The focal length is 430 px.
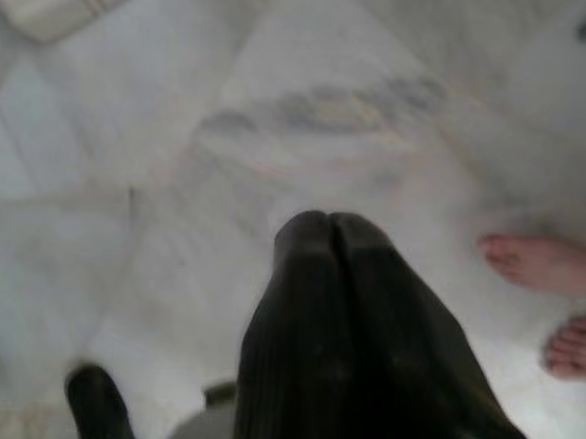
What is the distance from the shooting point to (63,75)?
0.66 m

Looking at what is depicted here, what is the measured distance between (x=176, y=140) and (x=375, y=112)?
307 millimetres

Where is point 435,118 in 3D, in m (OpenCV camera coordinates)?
(0.216, -0.153, 0.645)

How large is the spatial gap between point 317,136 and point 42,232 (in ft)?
1.46

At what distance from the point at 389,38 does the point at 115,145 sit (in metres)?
0.46

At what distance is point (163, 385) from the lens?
62.5 centimetres

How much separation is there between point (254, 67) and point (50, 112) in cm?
33.0

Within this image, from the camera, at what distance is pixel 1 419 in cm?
62.4

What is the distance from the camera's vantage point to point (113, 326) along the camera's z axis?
63.1cm

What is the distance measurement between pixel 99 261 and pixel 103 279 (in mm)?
28

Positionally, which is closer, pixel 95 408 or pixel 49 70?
pixel 95 408

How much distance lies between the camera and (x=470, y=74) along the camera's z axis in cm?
65.1

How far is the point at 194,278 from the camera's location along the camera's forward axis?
0.63 metres

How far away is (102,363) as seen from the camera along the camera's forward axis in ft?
2.06

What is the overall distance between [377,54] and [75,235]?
0.54 metres

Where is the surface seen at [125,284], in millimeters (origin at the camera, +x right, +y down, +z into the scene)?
(-250, 98, 635)

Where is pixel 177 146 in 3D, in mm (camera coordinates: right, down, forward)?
(-176, -111, 648)

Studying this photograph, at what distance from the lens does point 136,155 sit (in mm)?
648

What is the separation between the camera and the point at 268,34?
2.164 feet
